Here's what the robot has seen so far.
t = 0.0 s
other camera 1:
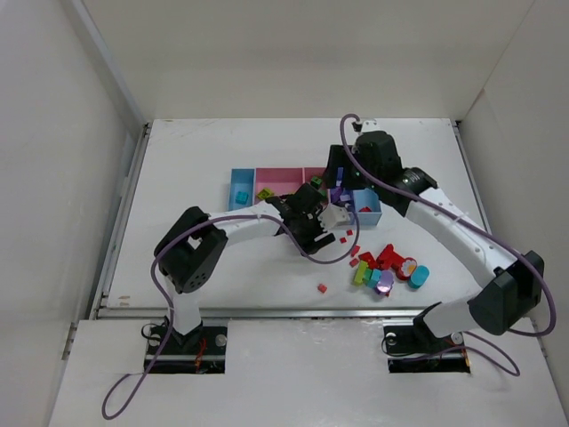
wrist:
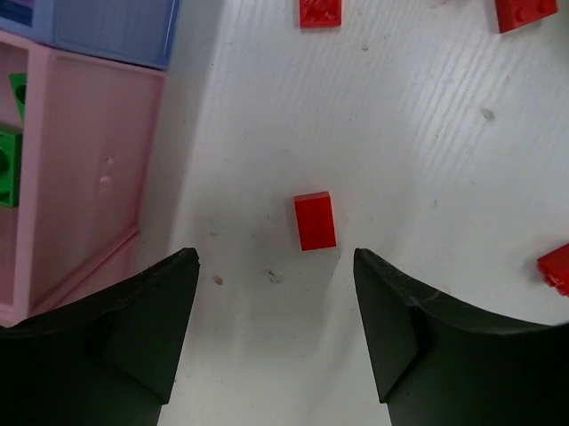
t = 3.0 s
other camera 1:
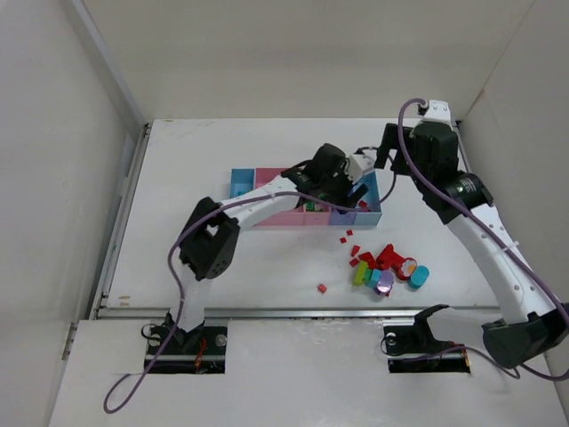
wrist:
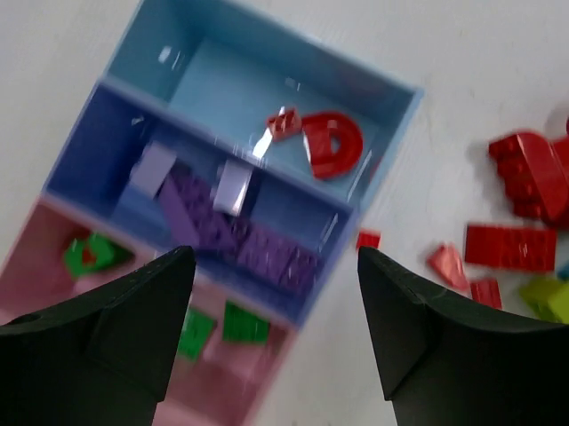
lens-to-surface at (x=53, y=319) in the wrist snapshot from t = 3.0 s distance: 7.5 centimetres
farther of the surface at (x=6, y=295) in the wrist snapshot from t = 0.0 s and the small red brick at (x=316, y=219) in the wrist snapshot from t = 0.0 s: the small red brick at (x=316, y=219) in the wrist snapshot from t = 0.0 s
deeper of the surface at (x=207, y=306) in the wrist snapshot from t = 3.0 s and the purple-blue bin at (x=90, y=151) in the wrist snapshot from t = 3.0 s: the surface at (x=207, y=306) in the wrist snapshot from t = 3.0 s
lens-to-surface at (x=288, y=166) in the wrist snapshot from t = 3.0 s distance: 26.1 centimetres
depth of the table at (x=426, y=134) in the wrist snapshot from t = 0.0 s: 14.9 centimetres
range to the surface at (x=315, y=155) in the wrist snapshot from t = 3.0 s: 24.6 centimetres
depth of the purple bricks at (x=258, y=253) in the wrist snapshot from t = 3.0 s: 24.1 centimetres
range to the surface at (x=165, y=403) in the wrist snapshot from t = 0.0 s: 11.2 centimetres
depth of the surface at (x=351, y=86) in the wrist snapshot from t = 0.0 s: 14.4 centimetres
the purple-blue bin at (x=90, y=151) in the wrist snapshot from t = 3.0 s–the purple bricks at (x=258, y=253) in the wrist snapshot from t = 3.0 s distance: 12.6 centimetres
